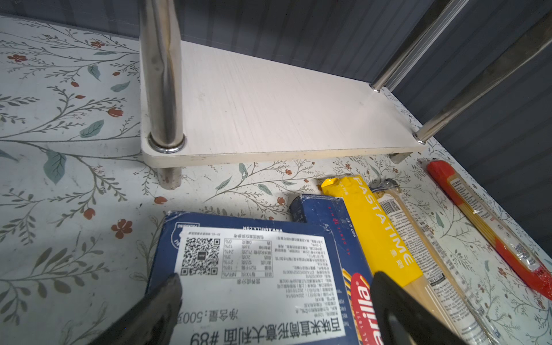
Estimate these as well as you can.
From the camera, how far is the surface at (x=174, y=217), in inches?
Approximately 5.2 in.

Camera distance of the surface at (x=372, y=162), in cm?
Somewhere near 41.1 cm.

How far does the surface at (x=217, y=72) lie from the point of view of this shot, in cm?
26.4 cm, roughly.

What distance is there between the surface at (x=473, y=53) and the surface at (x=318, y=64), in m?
My estimate is 0.466 m.

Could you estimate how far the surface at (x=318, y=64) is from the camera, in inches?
It's about 23.6 in away.

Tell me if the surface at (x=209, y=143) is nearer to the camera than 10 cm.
no

